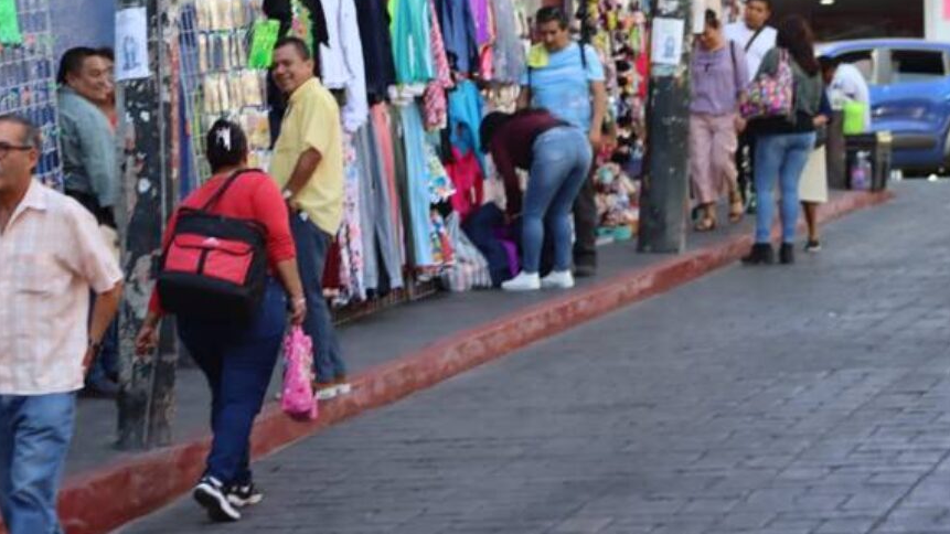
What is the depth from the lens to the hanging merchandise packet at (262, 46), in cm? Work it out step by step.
Opposite edges: (269, 18), (256, 69)
Physical span across the view ≈ 29.1 cm
Span in pixels = sqrt((269 - 256)^2 + (69 - 18)^2) = 53 px
Focal length ≈ 2550 px
Distance from the camera = focal length * physical span / span in pixels = 2550 * 29.1 / 53 = 1400.1 cm
